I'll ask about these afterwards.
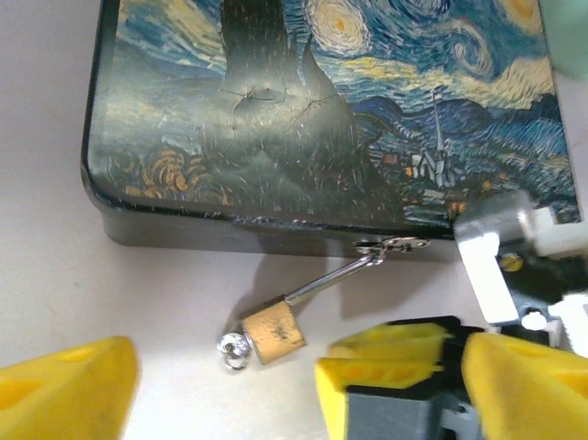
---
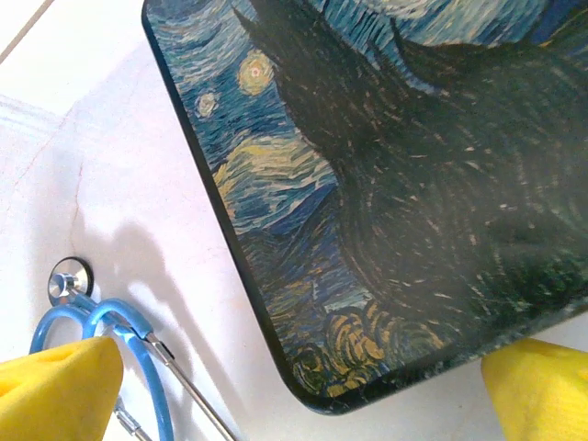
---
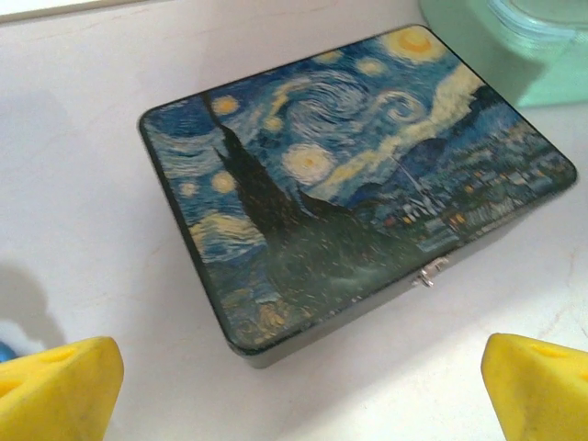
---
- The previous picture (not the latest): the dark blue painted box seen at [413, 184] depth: 86mm
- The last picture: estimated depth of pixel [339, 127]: 241mm
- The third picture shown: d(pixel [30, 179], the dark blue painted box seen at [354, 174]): 287mm
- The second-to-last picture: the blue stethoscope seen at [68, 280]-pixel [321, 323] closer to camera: pixel [321, 323]
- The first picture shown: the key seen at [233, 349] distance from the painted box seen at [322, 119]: 126mm
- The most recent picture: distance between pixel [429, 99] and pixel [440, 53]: 53mm
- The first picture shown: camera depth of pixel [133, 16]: 116mm
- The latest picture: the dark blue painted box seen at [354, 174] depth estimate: 224mm
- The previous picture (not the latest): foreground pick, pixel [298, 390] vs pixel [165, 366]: pixel [298, 390]
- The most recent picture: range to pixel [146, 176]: 323mm
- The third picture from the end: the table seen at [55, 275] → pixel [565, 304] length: 199mm
